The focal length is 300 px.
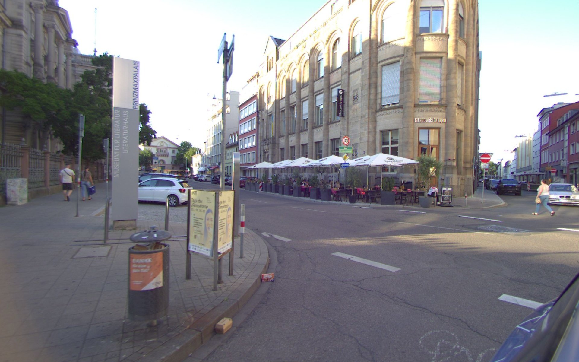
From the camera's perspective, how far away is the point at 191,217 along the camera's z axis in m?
4.27

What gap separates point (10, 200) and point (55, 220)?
5418 mm

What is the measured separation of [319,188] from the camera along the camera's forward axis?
2142 centimetres

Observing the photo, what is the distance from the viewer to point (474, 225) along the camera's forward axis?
8.92 m

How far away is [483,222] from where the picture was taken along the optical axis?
944 centimetres

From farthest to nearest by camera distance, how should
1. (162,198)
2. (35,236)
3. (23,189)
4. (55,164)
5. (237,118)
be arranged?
(237,118)
(55,164)
(162,198)
(23,189)
(35,236)

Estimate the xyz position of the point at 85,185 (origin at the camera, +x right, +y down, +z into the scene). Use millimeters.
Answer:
(-10075, 363, 15079)

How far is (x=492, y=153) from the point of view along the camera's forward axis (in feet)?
62.3

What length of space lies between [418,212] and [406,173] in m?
12.3

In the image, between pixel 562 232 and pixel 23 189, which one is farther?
pixel 23 189

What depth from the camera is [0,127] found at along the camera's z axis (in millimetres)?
24959

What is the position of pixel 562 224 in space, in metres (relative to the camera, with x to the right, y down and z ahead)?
(8.68, 1.41, 9.37)

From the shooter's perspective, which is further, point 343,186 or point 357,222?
point 343,186

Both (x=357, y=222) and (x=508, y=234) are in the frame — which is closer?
(x=508, y=234)

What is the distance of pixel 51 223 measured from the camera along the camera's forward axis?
7879mm

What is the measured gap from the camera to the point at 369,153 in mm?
23028

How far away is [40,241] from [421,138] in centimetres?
2540

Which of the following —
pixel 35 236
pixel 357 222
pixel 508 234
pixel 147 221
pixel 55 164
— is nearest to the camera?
pixel 35 236

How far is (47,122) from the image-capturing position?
25155 mm

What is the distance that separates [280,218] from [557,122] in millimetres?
67715

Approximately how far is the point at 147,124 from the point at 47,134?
11418mm

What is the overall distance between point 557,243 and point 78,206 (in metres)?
15.0

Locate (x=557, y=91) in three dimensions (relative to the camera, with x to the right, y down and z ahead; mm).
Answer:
(20211, -6134, 22258)
